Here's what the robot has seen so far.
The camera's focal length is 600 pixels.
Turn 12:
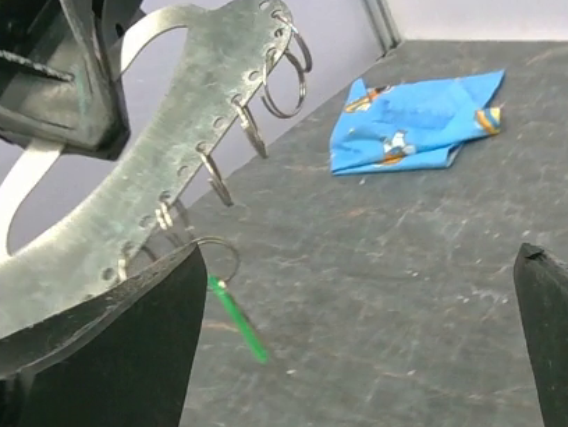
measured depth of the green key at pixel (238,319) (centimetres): 56
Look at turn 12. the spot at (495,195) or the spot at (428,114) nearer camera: spot at (495,195)
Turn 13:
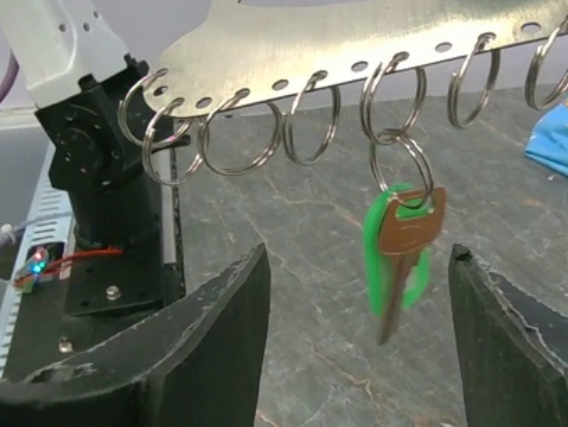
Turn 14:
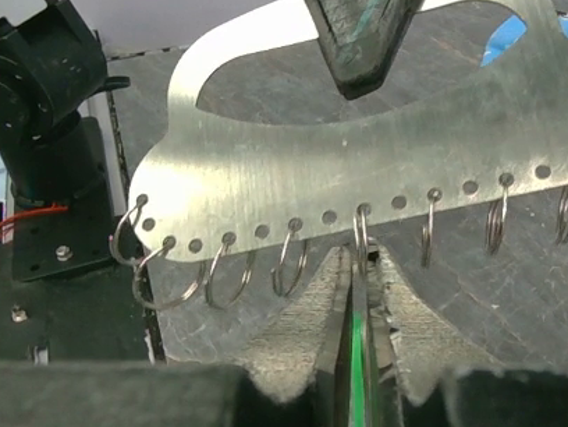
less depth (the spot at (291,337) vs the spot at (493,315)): spot at (291,337)
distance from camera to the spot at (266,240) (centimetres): 17
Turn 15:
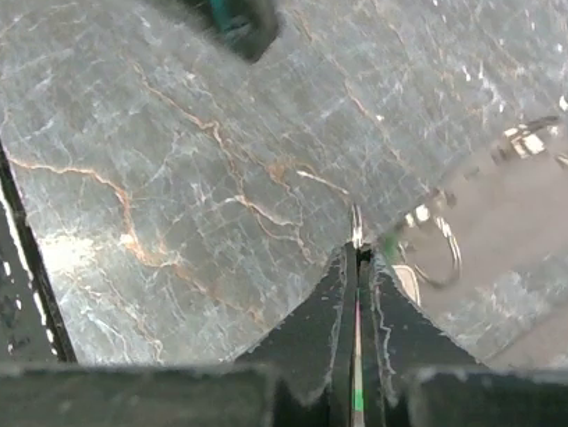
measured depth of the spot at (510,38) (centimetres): 41
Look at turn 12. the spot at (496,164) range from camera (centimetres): 58
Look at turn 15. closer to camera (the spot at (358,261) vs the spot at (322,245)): spot at (358,261)
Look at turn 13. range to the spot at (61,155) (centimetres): 46
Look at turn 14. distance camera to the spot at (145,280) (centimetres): 44
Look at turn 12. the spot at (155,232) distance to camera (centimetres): 21
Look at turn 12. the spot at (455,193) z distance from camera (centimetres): 57
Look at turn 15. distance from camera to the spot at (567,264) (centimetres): 38
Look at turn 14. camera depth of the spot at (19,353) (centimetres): 40
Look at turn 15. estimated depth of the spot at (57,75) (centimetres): 36
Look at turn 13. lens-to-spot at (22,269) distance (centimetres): 49
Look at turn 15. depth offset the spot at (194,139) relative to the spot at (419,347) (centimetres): 28
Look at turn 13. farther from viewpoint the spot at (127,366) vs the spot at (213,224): spot at (213,224)
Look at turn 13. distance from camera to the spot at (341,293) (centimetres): 48
